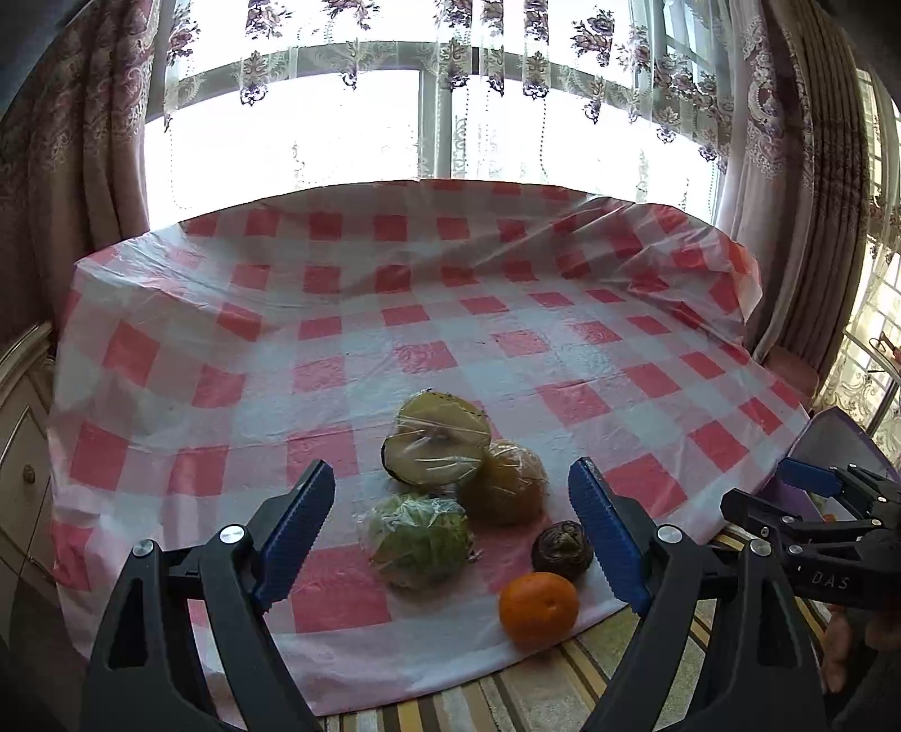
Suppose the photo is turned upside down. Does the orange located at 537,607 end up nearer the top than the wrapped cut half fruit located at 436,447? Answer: yes
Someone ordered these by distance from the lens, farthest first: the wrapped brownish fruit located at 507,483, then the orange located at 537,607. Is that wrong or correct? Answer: correct
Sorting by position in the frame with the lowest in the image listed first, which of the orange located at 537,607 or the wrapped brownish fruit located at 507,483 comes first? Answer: the orange
